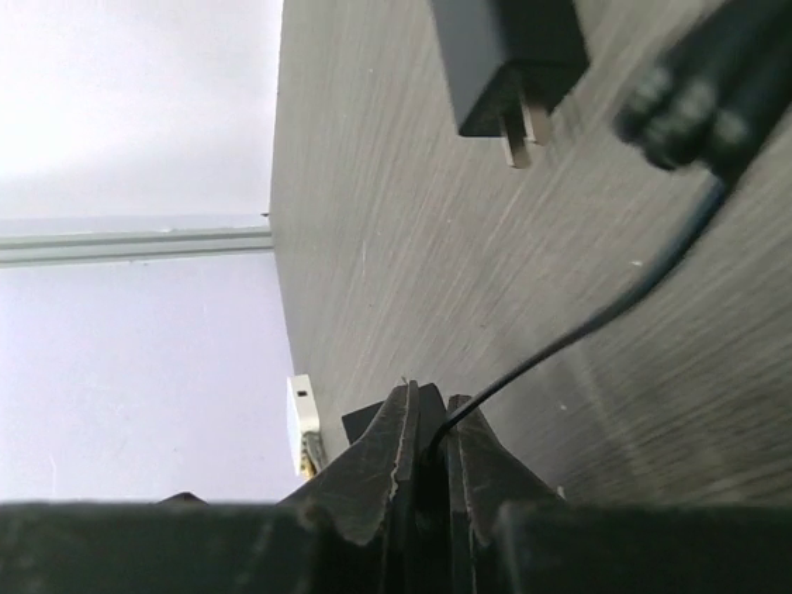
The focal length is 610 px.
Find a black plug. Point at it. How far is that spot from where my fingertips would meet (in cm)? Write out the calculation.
Where the fingertips would meet: pixel (434, 408), depth ≈ 14.9 cm
Black plug: pixel (511, 41), depth ≈ 15.0 cm
Forward = object depth − fingertip depth = 15.0 − 14.9 = 0.1 cm
Right of the fingertips ≈ 1.9 cm
Down from the fingertips ≈ -9.1 cm
Straight-line distance = √(forward² + right² + down²) = √(0.1² + 1.9² + (-9.1)²) = 9.3 cm
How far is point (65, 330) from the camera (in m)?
0.786
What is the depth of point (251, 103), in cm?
69.3
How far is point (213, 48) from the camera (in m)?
0.615
